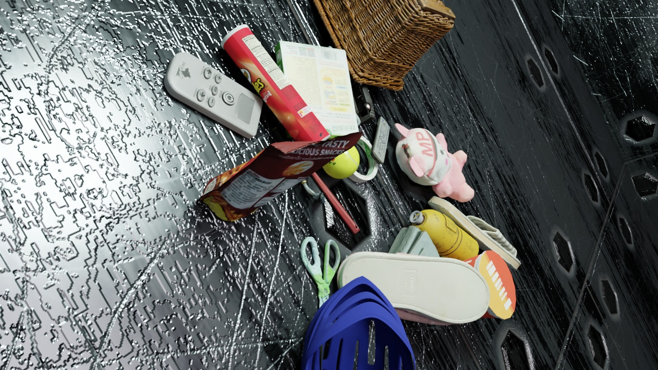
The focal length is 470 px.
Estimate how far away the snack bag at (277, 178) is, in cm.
59.5
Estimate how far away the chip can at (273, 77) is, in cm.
73.5
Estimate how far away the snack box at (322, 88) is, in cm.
81.8
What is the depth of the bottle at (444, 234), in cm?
94.0
